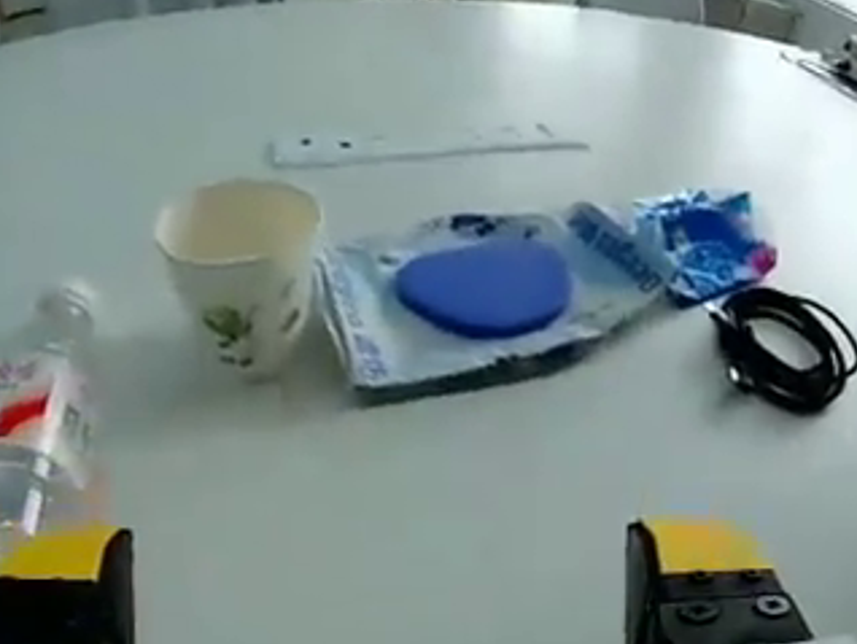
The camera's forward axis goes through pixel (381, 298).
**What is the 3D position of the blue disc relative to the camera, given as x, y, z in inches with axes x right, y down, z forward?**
(2.7, 0.1, 12.6)

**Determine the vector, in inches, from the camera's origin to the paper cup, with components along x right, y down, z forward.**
(-2.8, -0.8, 10.7)

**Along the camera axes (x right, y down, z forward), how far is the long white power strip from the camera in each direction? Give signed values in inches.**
(-2.7, -4.1, 17.8)

